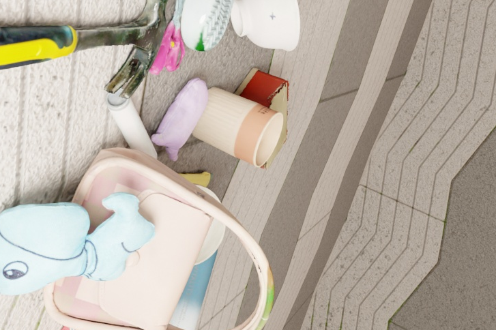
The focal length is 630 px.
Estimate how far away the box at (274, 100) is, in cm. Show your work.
Edge pixels: (252, 68), (280, 149)
Actual size ≈ 14.1 cm
Size in the image = sqrt((280 - 252)^2 + (149 - 68)^2) = 86 px
Depth = focal length * actual size / size in the image = 630 * 14.1 / 86 = 103.3 cm
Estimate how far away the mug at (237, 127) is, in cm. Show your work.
Edge pixels: (202, 113), (277, 144)
Actual size ≈ 11.5 cm
Size in the image = sqrt((277 - 202)^2 + (144 - 113)^2) = 81 px
Depth = focal length * actual size / size in the image = 630 * 11.5 / 81 = 89.4 cm
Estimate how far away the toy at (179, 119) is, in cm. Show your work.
Edge pixels: (203, 80), (164, 147)
Actual size ≈ 9.9 cm
Size in the image = sqrt((203 - 164)^2 + (147 - 80)^2) = 78 px
Depth = focal length * actual size / size in the image = 630 * 9.9 / 78 = 80.0 cm
